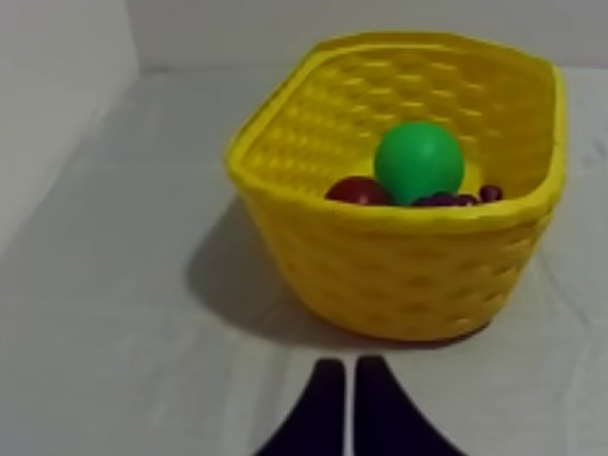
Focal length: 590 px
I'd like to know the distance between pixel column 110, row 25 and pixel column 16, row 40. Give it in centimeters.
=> About 18.1 cm apart.
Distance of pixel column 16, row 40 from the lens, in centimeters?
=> 46.8 cm, roughly.
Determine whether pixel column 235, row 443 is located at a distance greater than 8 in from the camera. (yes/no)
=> yes
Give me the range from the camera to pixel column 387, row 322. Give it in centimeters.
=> Close to 31.6 cm.
